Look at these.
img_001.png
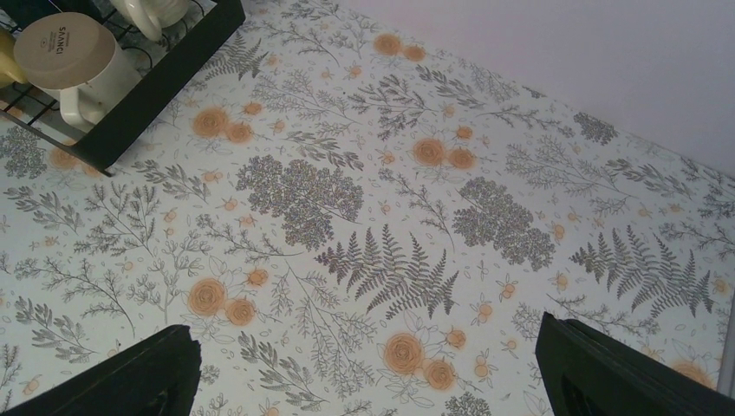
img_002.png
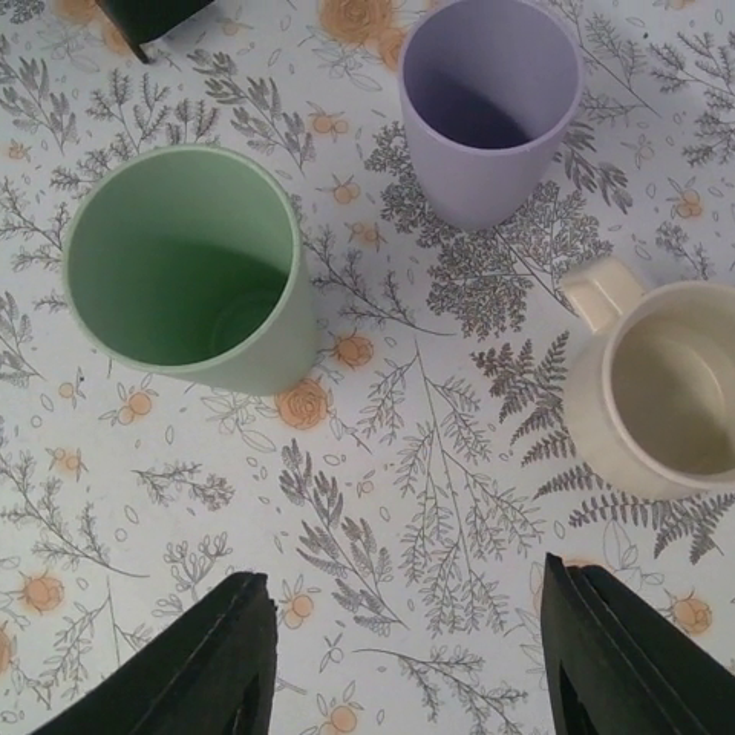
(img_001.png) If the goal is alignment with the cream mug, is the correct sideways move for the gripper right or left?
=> left
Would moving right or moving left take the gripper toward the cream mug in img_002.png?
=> right
